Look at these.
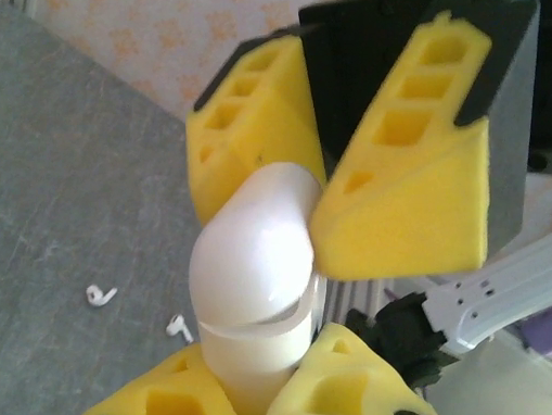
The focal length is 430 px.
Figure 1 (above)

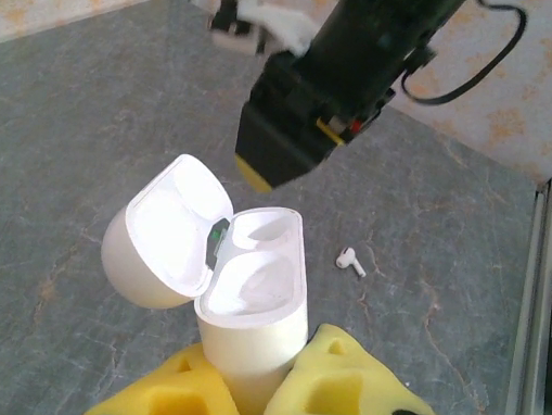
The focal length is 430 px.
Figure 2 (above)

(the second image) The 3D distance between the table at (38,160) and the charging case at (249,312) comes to 0.424 m.
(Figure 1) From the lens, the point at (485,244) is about 0.090 m away.
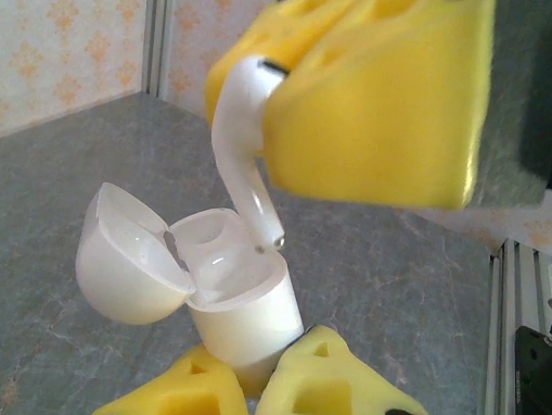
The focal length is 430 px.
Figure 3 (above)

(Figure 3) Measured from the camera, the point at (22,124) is 0.644 m away.
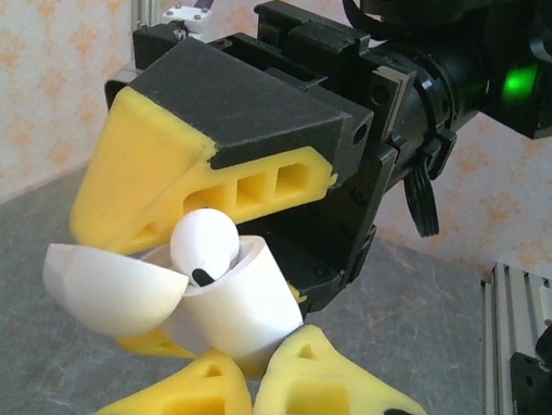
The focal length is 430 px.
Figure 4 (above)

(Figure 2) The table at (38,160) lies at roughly 0.422 m from the camera.
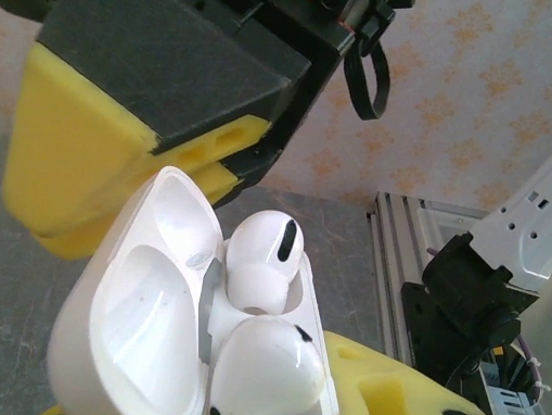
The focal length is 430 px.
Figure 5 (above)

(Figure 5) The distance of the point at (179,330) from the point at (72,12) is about 0.073 m.
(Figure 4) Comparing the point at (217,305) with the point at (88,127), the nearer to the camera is the point at (217,305).
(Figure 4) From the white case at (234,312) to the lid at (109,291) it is 0.023 m.
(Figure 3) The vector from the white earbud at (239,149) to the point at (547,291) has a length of 0.689 m.
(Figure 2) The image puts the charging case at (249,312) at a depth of 0.079 m.
